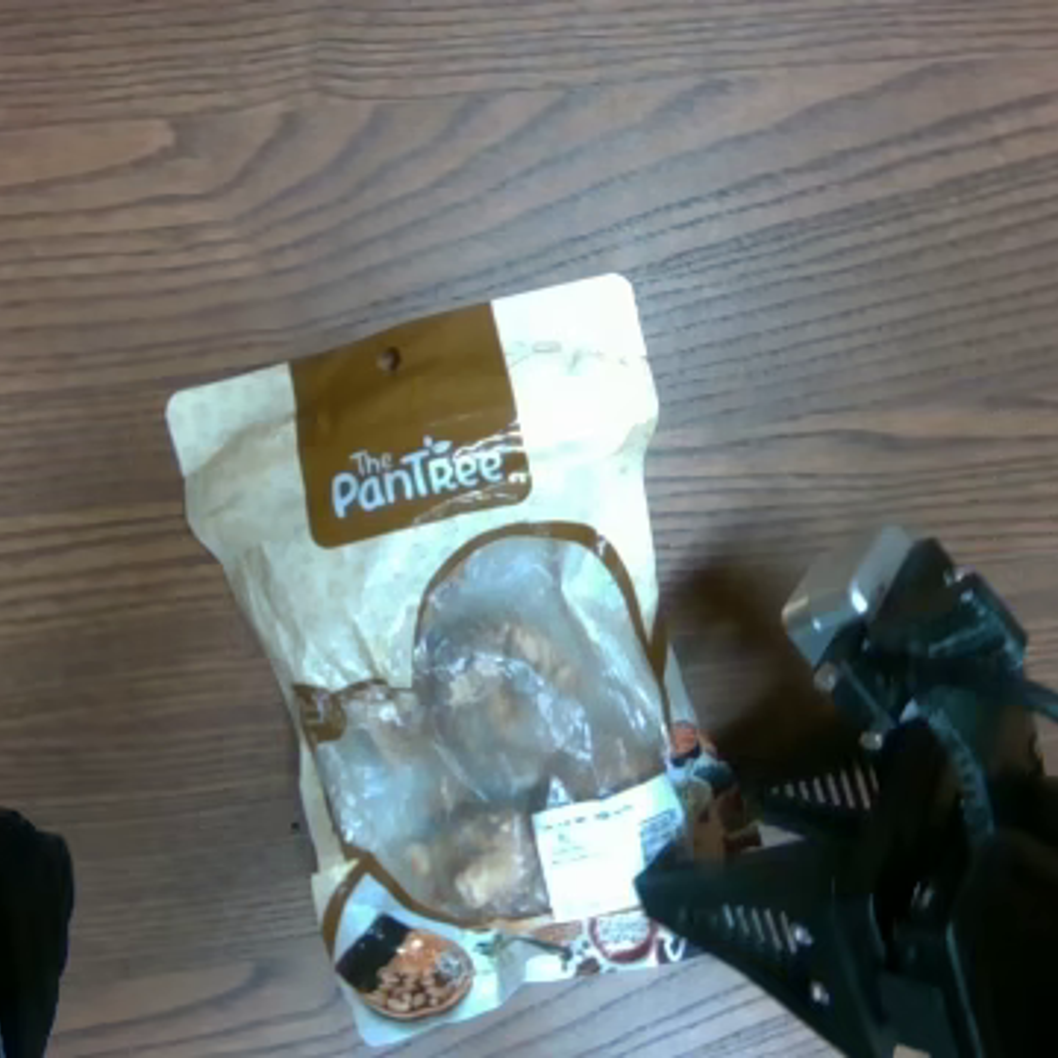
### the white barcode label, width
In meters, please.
0.046 m

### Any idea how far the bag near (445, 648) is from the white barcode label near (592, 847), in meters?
0.078 m

